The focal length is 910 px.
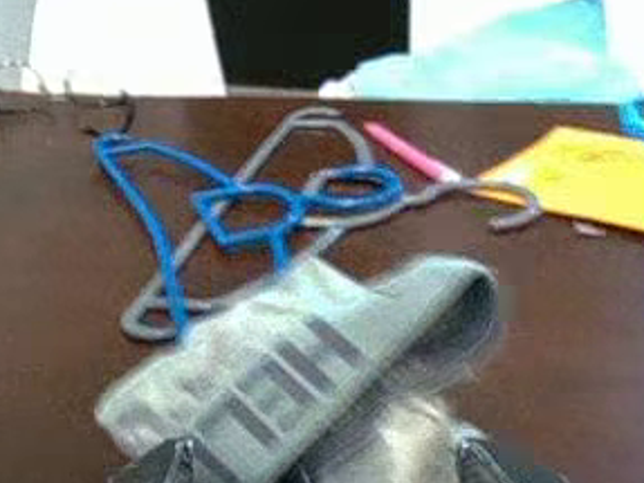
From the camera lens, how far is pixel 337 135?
667mm

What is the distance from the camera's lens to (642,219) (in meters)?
0.50

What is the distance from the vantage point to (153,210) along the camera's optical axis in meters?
0.56

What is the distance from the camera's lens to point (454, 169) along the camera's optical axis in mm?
598

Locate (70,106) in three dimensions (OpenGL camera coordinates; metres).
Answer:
(-0.205, 0.109, -0.747)

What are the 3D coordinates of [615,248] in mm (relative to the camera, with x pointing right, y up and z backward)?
(149, -5, -482)

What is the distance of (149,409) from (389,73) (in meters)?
0.73

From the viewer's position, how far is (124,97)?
2.502ft

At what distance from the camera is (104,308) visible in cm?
45.1

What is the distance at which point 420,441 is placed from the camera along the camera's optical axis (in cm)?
25.5

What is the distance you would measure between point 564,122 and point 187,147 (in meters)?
0.27

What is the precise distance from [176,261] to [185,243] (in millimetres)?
23

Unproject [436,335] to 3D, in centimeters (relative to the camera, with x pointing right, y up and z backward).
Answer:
(3.5, -2.9, -28.3)

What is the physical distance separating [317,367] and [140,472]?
170 mm

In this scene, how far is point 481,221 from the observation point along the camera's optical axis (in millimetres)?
528

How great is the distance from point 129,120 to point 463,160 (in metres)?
0.27

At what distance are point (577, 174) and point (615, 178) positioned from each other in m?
0.02

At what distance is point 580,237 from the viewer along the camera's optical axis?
496 millimetres
